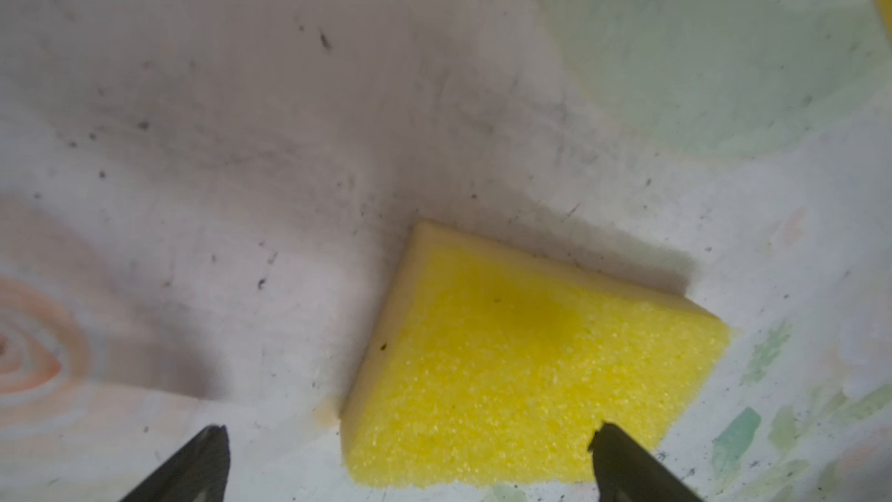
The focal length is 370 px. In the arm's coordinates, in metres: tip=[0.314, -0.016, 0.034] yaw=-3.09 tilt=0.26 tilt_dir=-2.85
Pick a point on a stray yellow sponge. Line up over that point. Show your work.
Stray yellow sponge: pixel (520, 349)
Spot straight below the gripper: (403, 431)
Offset right in the image: about 0.032 m
Offset up in the image: about 0.018 m
Image right, in the arm's axes = (cos(yaw), sin(yaw)) = (cos(-3.09), sin(-3.09)) = (-0.999, -0.052)
Image up, in the arm's axes = (-sin(yaw), cos(yaw)) = (0.052, -0.999)
Move = offset right * image right + offset up * image up = 0.032 * (-0.999, -0.052) + 0.018 * (0.052, -0.999) = (-0.031, -0.020) m
New position = tip + move = (0.314, -0.016) + (-0.031, -0.020) = (0.283, -0.036) m
Length of the move = sqrt((-0.031)^2 + (-0.020)^2) = 0.037 m
Lined up to begin with (within 0.02 m)? 0.037 >= 0.02, so no
